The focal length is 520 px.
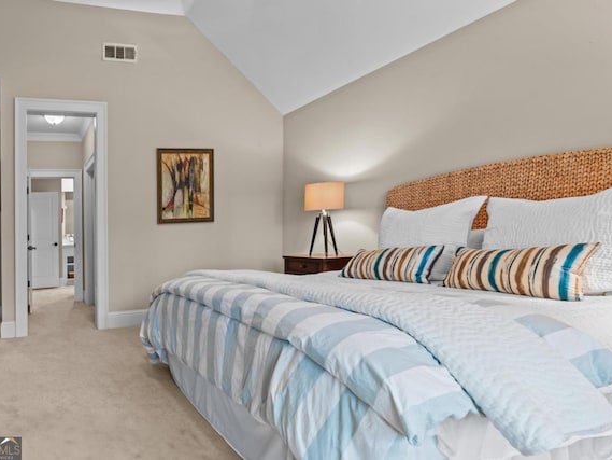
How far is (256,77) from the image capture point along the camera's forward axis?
5.39m

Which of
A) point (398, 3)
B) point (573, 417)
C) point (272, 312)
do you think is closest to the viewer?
point (573, 417)

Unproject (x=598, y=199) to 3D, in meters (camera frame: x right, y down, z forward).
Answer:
(1.26, -0.13, 2.28)

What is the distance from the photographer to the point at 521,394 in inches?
48.3

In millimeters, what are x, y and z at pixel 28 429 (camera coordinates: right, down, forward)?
(-1337, 959, 2502)

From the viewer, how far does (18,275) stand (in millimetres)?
4589

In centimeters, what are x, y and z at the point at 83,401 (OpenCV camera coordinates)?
(-125, 96, 292)

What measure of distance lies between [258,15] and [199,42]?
3.46 ft

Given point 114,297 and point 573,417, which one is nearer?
point 573,417

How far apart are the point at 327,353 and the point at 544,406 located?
0.54 metres

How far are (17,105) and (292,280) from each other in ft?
11.5

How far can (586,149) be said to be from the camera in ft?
8.71

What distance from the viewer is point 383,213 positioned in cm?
401

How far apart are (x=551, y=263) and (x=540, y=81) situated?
1237 mm

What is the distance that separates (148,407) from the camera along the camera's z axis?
278 centimetres

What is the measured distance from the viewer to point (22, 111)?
4.60m

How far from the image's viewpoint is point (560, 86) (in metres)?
2.79

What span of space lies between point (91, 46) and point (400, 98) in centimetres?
297

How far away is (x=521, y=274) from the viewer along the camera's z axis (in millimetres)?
2231

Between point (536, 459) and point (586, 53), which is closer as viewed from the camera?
point (536, 459)

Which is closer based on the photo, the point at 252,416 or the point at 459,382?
the point at 459,382

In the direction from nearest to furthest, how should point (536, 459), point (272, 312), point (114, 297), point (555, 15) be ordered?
point (536, 459) → point (272, 312) → point (555, 15) → point (114, 297)

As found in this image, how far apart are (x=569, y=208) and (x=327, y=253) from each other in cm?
246
